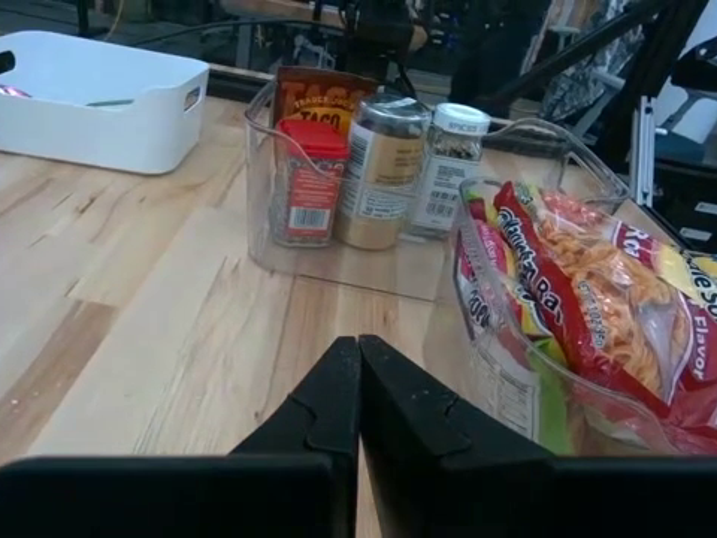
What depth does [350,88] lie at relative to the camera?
0.383 m

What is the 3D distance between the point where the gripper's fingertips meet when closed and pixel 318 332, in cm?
20.3

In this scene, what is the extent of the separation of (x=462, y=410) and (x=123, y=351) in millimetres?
240

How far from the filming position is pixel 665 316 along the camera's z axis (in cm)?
18.6

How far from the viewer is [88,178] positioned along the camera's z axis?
413 millimetres

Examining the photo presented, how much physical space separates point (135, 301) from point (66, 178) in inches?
7.38

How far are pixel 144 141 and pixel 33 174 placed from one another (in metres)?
0.099

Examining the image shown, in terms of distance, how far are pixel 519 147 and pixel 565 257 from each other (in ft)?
1.805

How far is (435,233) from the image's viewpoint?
440mm

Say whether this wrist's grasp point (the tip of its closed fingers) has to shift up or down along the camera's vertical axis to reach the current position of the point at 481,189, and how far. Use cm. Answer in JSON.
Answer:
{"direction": "up", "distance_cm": 6.5}

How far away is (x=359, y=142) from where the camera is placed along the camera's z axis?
1.186ft

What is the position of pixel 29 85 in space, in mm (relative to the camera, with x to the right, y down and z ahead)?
(-350, -195, 483)

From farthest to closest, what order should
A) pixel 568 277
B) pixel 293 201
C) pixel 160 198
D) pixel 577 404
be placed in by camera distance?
pixel 160 198
pixel 293 201
pixel 568 277
pixel 577 404

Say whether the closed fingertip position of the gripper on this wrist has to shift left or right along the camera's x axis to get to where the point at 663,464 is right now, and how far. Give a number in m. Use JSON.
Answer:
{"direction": "right", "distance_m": 0.022}

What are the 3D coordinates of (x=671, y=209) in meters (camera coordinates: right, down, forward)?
(0.458, -0.087, 0.746)

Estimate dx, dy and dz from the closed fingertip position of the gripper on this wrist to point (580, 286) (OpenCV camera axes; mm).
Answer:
(82, -14, 79)

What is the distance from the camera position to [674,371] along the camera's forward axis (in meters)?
0.181

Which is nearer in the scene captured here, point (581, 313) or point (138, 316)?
point (581, 313)

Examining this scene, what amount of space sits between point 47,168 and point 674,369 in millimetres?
474

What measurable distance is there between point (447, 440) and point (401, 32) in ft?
2.133

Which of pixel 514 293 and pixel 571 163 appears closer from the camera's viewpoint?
pixel 514 293

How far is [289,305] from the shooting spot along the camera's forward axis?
325mm

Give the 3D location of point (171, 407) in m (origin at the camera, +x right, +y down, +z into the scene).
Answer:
(-0.096, 0.070, 0.238)

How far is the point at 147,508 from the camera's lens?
1.34 inches

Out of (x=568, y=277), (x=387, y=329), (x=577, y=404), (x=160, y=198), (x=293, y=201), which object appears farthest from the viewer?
(x=160, y=198)

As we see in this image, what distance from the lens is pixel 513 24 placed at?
6.218ft

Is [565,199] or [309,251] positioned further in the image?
[309,251]
